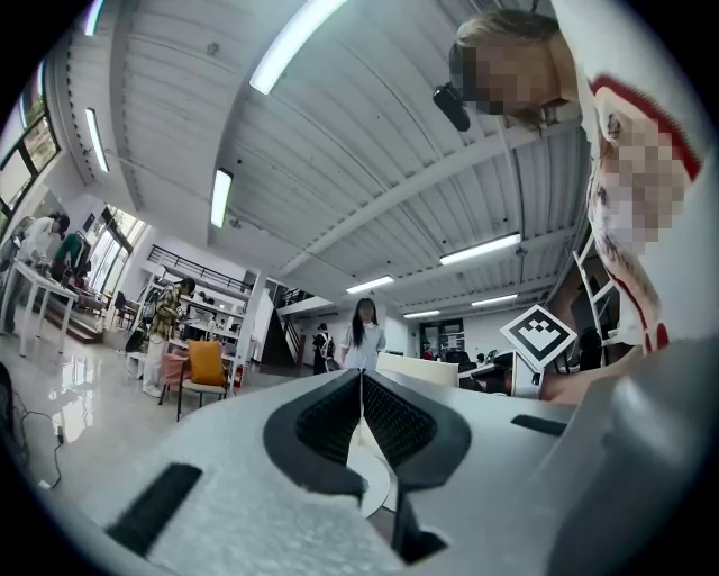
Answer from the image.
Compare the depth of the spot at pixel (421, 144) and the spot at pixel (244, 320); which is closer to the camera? the spot at pixel (421, 144)
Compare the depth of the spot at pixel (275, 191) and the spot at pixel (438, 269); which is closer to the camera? the spot at pixel (275, 191)
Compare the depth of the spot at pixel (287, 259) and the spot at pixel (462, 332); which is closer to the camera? the spot at pixel (287, 259)
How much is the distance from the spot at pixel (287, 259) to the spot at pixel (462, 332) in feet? 19.3 ft
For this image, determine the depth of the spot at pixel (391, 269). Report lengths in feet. 12.5 ft
